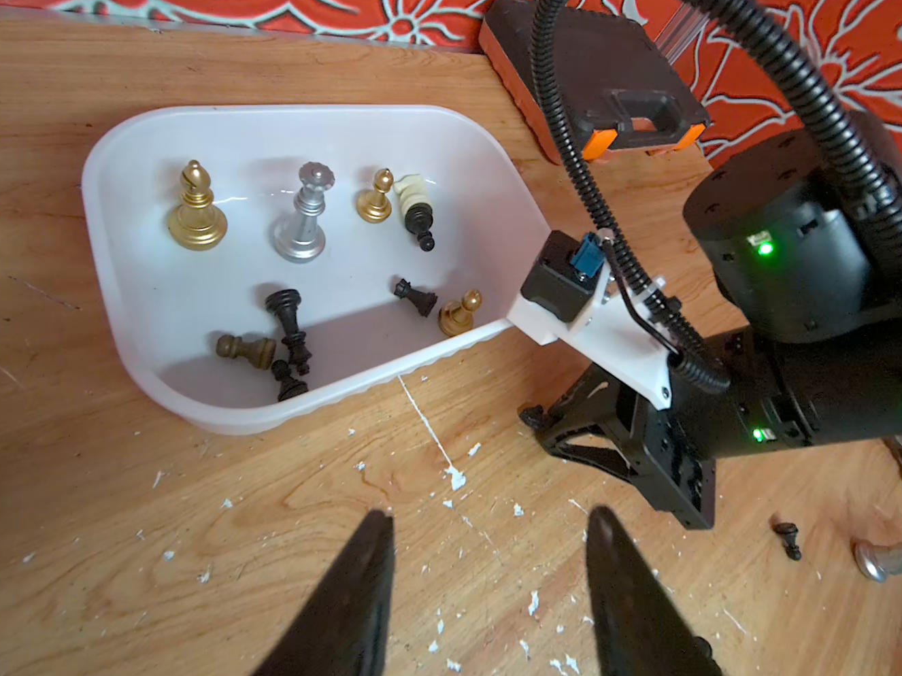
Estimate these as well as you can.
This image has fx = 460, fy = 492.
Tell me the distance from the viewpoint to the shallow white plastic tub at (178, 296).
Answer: ~252 mm
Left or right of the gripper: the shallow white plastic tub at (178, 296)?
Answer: left
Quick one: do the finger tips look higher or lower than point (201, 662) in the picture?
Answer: higher
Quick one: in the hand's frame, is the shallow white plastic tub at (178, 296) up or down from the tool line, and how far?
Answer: down 38 mm
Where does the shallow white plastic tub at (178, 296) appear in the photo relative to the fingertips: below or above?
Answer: above
